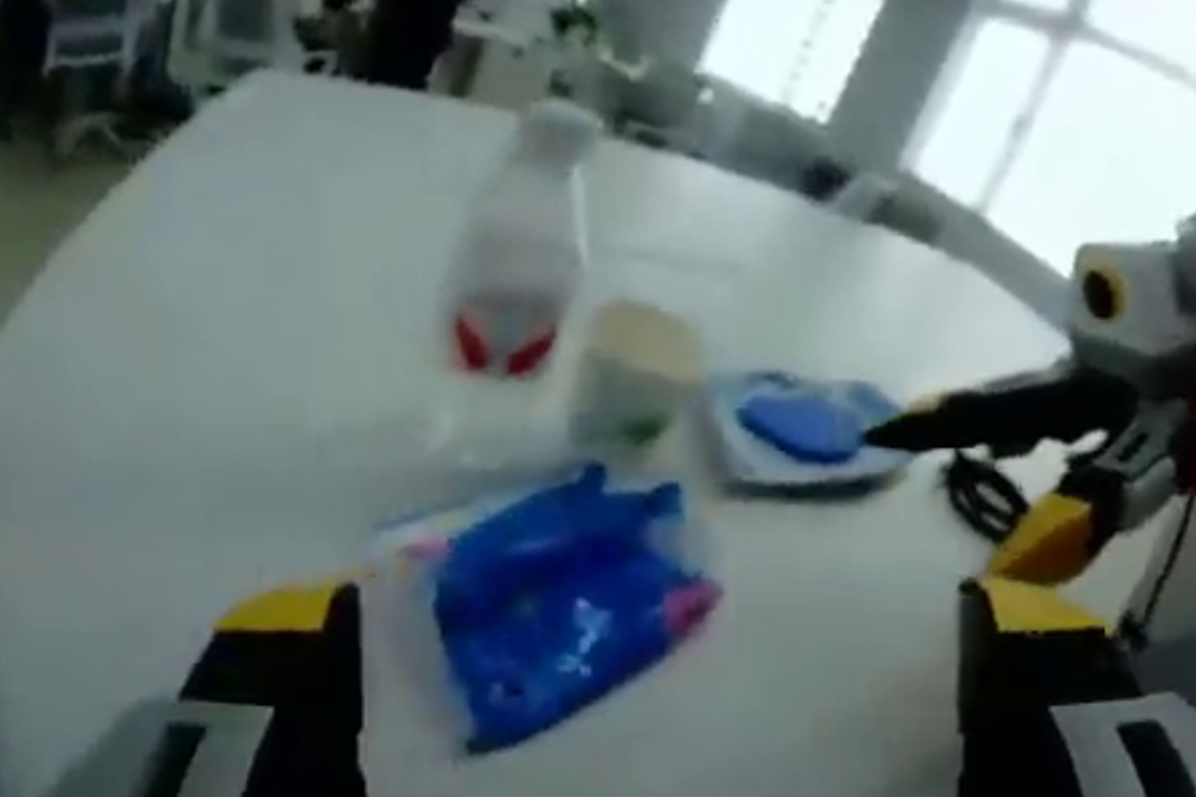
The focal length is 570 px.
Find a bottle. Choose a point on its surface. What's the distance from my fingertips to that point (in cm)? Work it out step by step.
Where the fingertips would meet: at (644, 568), depth ~ 12.4 cm
Bottle: at (513, 256), depth ~ 21.6 cm
Forward = object depth - fingertip depth = 21.6 - 12.4 = 9.2 cm
Right of the fingertips ~ -5.3 cm
Down from the fingertips ~ -8.7 cm
Straight-line distance = sqrt(forward**2 + right**2 + down**2) = sqrt(9.2**2 + (-5.3)**2 + (-8.7)**2) = 13.7 cm
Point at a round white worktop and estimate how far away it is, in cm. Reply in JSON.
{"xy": [175, 393], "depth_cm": 21.6}
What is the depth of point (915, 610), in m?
0.297
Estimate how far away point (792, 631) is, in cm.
25.7
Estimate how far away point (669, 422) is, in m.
0.288
